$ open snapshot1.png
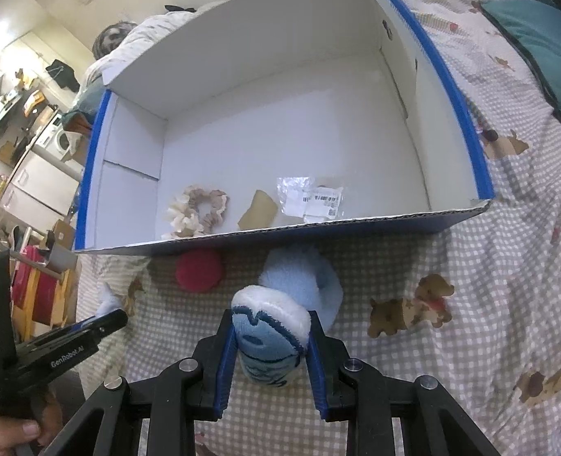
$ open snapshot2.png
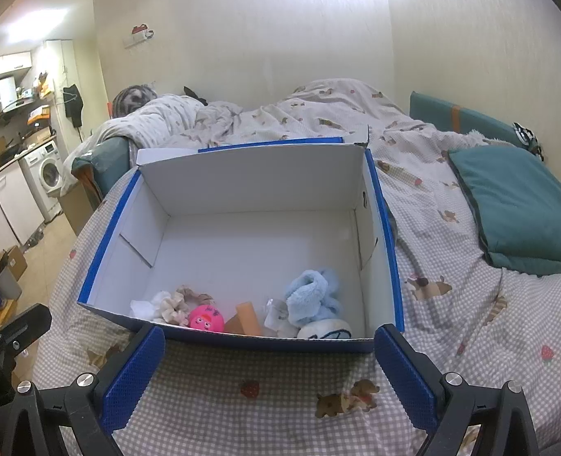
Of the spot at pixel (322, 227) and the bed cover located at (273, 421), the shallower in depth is the bed cover located at (273, 421).
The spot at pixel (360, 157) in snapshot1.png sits 224 millimeters from the camera.
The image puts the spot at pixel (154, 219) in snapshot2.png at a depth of 392 millimeters.
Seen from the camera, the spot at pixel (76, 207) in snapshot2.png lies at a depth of 757 millimeters.
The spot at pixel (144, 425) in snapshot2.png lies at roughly 178 millimeters from the camera.
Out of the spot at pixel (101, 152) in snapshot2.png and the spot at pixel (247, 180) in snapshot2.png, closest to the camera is the spot at pixel (247, 180) in snapshot2.png.
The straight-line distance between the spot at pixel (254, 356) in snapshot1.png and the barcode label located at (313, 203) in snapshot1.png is 156 millimeters.
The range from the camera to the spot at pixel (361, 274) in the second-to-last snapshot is 196 millimeters.
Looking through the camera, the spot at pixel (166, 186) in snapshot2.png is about 381 millimeters away.
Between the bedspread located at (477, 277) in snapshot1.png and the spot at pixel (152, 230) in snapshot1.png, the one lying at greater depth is the spot at pixel (152, 230) in snapshot1.png.
